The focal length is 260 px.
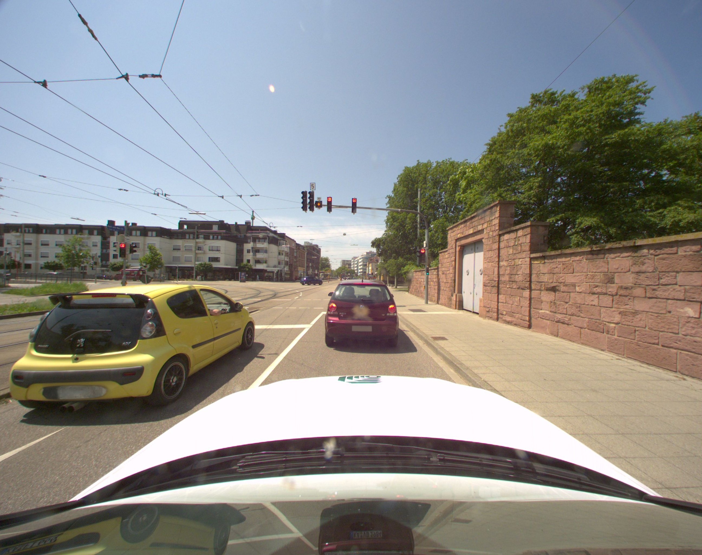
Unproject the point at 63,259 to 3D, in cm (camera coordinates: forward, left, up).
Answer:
(5248, 5850, 332)

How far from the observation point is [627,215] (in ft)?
36.5

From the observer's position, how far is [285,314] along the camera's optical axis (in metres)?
10.6

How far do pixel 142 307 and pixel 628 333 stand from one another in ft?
24.1

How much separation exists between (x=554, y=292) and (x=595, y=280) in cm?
111

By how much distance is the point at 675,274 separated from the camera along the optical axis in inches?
150

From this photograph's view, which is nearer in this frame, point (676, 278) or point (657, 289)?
point (676, 278)

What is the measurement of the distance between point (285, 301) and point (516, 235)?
12.6 meters

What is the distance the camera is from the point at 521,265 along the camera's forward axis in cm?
726

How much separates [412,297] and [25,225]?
275 ft

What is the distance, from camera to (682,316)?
146 inches

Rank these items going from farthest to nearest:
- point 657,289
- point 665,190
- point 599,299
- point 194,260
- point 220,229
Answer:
1. point 220,229
2. point 194,260
3. point 665,190
4. point 599,299
5. point 657,289

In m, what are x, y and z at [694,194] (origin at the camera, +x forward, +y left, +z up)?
(12.12, -15.61, 3.69)

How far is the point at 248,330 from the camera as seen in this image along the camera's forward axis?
18.3 feet

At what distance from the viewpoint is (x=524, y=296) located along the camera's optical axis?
7132 mm

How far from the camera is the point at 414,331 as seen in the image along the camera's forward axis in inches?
283

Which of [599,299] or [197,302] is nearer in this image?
[197,302]

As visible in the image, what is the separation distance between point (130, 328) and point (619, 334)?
24.2ft

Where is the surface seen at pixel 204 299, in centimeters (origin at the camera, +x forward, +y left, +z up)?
(416, 240, -36)

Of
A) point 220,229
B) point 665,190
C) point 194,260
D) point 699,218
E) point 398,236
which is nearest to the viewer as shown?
point 699,218

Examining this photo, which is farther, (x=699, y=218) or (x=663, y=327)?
(x=699, y=218)

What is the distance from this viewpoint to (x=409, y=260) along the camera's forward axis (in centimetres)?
4118

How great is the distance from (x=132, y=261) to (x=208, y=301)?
250 feet
